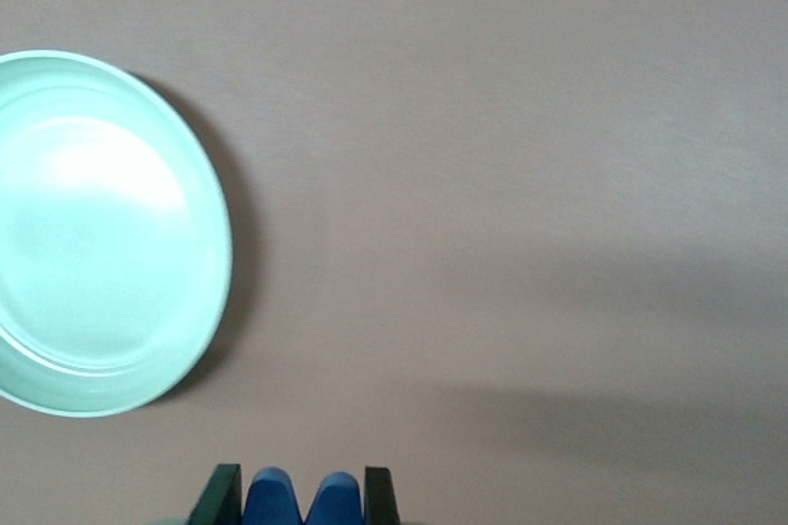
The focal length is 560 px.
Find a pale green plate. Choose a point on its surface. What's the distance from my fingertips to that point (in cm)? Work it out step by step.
Where the fingertips would meet: at (300, 513), depth ~ 16.4 cm
Pale green plate: at (63, 223), depth ~ 32.0 cm
Forward = object depth - fingertip depth = 32.0 - 16.4 = 15.6 cm
Right of the fingertips ~ -14.8 cm
Down from the fingertips ~ -10.9 cm
Total distance = sqrt(forward**2 + right**2 + down**2) = sqrt(15.6**2 + (-14.8)**2 + (-10.9)**2) = 24.1 cm
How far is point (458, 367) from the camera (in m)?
0.304
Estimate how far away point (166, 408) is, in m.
0.338
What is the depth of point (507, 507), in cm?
31.6
